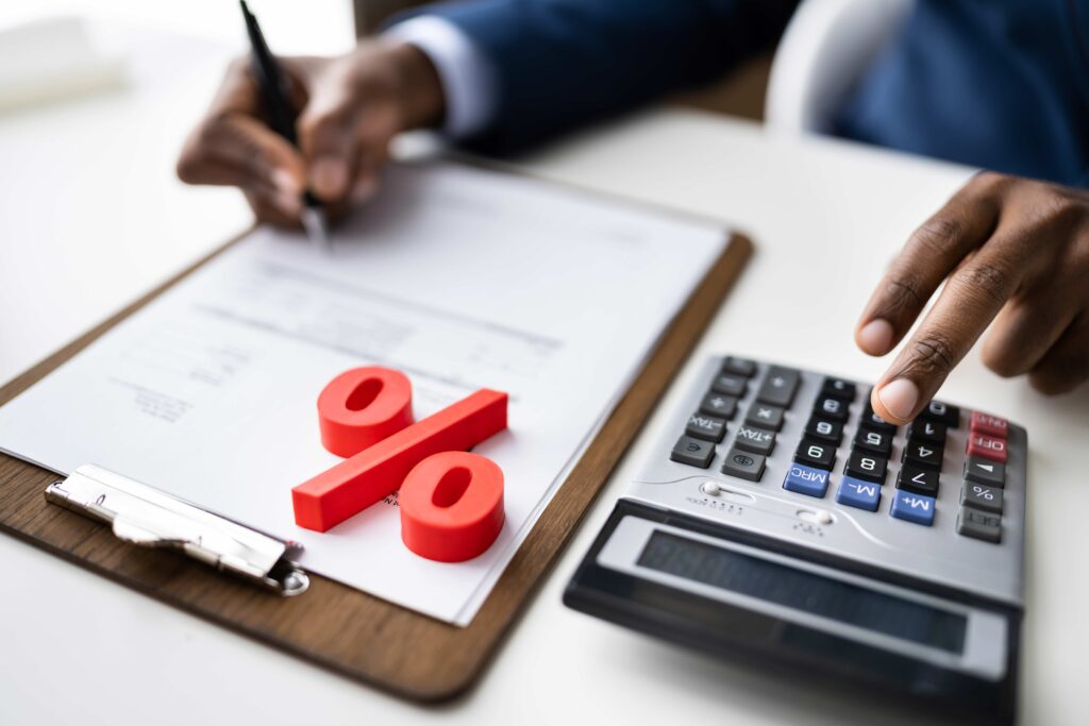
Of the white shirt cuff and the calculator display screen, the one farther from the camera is the white shirt cuff.
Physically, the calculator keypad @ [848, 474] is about 5.6 in in length.
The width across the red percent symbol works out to 3.2 in.
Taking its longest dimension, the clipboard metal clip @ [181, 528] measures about 3.9 in.
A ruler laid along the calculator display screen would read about 4.5 in.
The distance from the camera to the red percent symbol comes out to 20.6 in.
